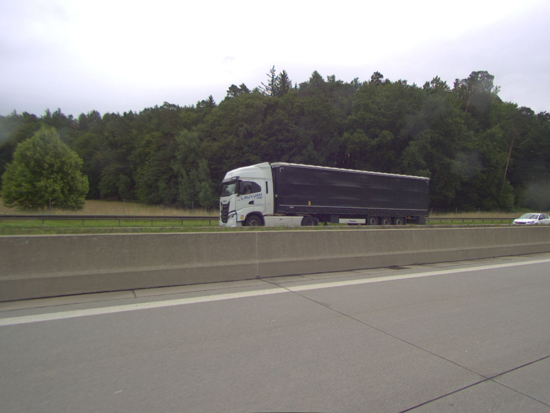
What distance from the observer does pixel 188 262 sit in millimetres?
6837

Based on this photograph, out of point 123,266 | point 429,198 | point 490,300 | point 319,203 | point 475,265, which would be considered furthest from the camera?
point 429,198

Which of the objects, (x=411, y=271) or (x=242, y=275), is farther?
(x=411, y=271)

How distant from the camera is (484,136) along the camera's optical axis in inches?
2993

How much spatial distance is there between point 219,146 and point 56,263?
75691 millimetres

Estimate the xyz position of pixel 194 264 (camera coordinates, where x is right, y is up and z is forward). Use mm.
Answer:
(-1605, -1111, 6857)

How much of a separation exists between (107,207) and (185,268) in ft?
71.3

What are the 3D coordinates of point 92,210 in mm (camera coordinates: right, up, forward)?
(-13129, -288, 25174)

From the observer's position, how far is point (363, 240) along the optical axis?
895 cm

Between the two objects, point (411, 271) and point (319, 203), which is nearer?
point (411, 271)

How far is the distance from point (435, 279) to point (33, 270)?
7.50 meters

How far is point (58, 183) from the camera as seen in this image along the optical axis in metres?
29.1

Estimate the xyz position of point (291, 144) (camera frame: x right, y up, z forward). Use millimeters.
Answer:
(3627, 12525, 71629)

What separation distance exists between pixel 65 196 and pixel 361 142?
5595 cm

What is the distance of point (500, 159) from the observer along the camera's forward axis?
73379mm

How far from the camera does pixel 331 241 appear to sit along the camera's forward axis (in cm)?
845

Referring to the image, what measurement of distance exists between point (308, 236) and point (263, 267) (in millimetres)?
1407

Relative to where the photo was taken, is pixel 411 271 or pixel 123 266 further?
pixel 411 271

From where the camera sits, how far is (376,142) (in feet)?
221

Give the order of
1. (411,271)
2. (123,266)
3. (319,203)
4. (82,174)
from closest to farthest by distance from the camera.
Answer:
(123,266)
(411,271)
(319,203)
(82,174)

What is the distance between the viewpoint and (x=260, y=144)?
72521 mm

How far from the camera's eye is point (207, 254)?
7037 mm

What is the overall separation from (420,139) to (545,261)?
57.3 metres
